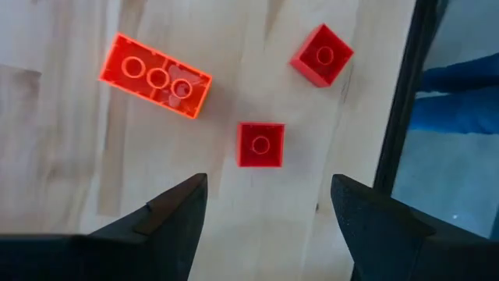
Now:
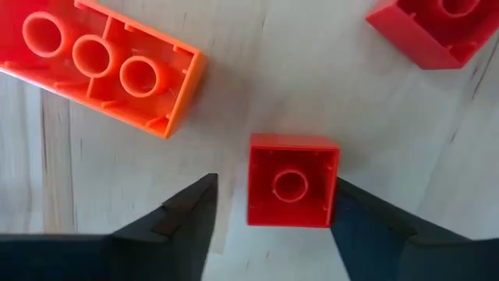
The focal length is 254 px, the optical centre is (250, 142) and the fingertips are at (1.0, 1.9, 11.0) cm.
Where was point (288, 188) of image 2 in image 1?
[260, 147]
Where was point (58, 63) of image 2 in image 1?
[135, 82]
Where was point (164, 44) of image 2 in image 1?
[194, 73]
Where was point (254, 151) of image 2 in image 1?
[242, 126]
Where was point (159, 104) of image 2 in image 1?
[188, 104]
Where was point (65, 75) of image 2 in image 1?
[138, 88]
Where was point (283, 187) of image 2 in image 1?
[257, 146]
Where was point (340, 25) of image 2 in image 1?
[277, 66]
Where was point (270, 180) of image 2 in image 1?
[250, 142]
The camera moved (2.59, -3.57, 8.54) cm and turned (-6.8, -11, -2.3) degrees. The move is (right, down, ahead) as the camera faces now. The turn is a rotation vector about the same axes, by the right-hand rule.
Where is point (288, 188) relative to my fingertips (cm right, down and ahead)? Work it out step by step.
Same point in image 1: (260, 147)
Lens distortion: small
With the camera's turn undone = (260, 147) rotated by (6.8, 11, 2.3) degrees = (310, 118)
Parallax in y = 118 - 188 = -70 px
Pixels from centre = 118 - 142 = -24 px
Depth = (focal length * move down - pixels from centre * move ahead) / parallax = (254 * (-3.57) - (-24) * 8.54) / (-70) = (-906.78 - (-204.96)) / (-70) = -701.82 / (-70) = 10.0 cm
Right of the camera = (x - centre x) * depth / focal length = (288 - 250) * 10.0 / 254 = 1.5 cm
Down from the camera = (y - centre y) * depth / focal length = (188 - 142) * 10.0 / 254 = 1.8 cm
Offset = (right, down, depth) - fingertips = (1.5, 1.8, 10.0) - (1.0, 1.9, 11.0) = (0.5, -0.1, -1.0) cm
Is that point where the fingertips would close? yes
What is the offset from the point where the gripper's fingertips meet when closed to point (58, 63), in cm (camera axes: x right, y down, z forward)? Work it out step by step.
Same point in image 1: (135, 82)
Lens distortion: small
With the camera's turn undone = (135, 82) rotated by (6.8, 11, 2.3) degrees = (190, 51)
Parallax in x = 190 - 58 = 132 px
Pixels from centre = 190 - 250 = -60 px
Depth = (focal length * move right - pixels from centre * move ahead) / parallax = (254 * 2.59 - (-60) * 8.54) / 132 = (657.86 - (-512.4)) / 132 = 1170.26 / 132 = 8.9 cm
Right of the camera = (x - centre x) * depth / focal length = (58 - 250) * 8.9 / 254 = -6.7 cm
Down from the camera = (y - centre y) * depth / focal length = (63 - 142) * 8.9 / 254 = -2.8 cm
Offset = (right, down, depth) - fingertips = (-6.7, -2.8, 8.9) - (1.0, 1.9, 11.0) = (-7.7, -4.7, -2.1) cm
Is that point where the fingertips would close? no
